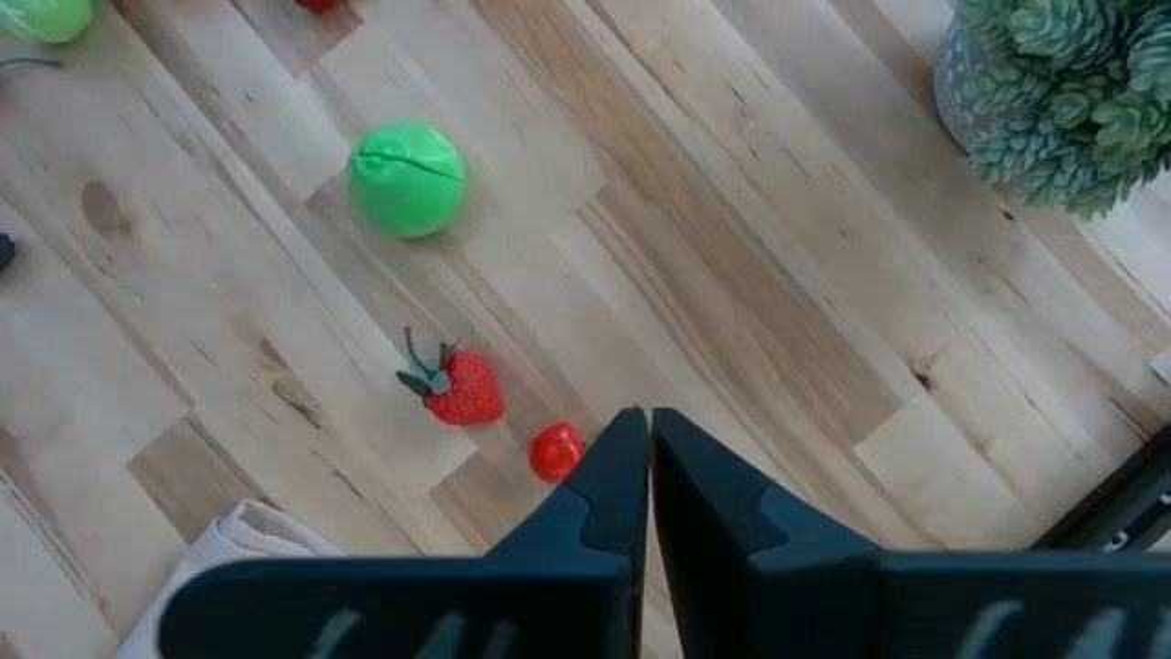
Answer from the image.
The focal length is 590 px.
how far is the green round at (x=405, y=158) from the camera along each axis (x right, y down, z forward)? give three numbers in cm.
(-7.3, -6.6, 22.7)
